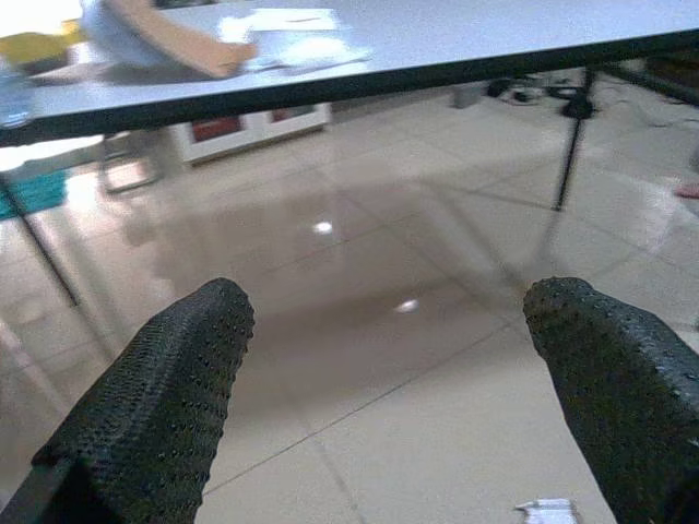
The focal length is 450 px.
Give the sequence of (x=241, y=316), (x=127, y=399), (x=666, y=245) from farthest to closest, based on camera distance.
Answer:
(x=666, y=245)
(x=241, y=316)
(x=127, y=399)

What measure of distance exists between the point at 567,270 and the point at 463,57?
79.6 cm

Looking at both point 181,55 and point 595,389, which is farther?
point 181,55

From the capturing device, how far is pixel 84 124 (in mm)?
387

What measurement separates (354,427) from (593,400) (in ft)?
2.63

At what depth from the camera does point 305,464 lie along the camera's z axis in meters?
0.78

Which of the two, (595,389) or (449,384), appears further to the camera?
(449,384)

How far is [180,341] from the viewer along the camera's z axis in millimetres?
71

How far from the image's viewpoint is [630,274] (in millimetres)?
1069

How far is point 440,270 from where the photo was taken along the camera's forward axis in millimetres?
1118

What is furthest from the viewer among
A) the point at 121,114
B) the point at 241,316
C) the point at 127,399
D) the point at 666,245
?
the point at 666,245

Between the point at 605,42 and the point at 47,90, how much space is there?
22.53 inches

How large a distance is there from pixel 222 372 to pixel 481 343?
91.5cm

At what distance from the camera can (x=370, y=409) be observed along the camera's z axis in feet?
2.78

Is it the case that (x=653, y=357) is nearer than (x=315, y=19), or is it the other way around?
(x=653, y=357)

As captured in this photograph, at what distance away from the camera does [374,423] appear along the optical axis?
0.83 metres

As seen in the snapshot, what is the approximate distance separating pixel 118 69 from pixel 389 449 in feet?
2.30

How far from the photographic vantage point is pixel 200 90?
407mm

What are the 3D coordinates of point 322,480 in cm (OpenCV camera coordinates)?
(-5.2, 37.6, 75.8)

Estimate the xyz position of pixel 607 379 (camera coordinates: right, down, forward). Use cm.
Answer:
(4.2, 1.9, 7.2)

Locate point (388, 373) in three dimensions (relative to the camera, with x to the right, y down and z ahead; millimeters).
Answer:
(70, 228, 899)

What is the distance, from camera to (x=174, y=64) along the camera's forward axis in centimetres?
44.7

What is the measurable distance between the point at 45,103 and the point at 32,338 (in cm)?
83.7
